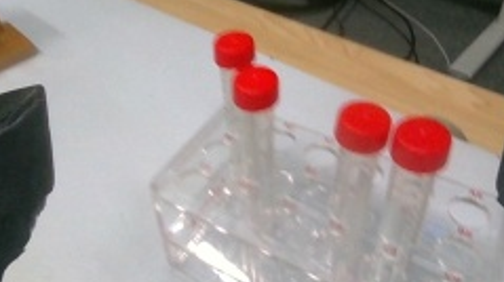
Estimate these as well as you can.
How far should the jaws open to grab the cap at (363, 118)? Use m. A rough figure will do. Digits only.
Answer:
0.02
